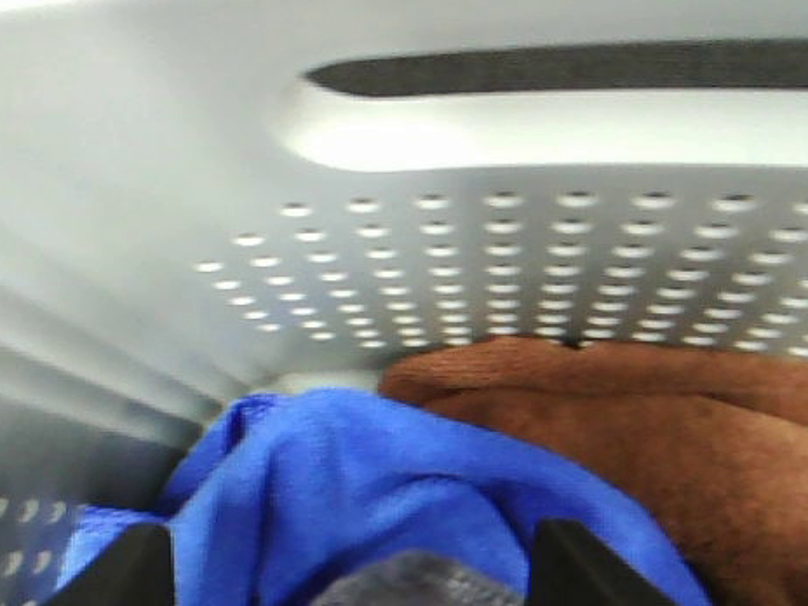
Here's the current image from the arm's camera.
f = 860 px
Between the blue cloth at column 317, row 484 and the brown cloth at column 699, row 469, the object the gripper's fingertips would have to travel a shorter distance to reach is the blue cloth.
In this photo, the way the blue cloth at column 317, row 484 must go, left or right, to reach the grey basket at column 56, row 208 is left.
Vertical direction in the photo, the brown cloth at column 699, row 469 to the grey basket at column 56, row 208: up.
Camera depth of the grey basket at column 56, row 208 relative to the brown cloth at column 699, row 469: closer.
